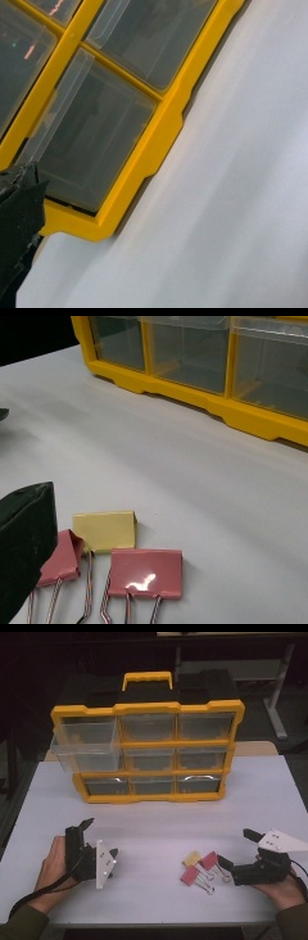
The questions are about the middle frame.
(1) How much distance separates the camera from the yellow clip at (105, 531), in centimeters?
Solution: 18.4cm from the camera.
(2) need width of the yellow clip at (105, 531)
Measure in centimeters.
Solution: About 2.7cm across.
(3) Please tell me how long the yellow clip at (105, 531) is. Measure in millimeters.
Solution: I'd guess 39mm.
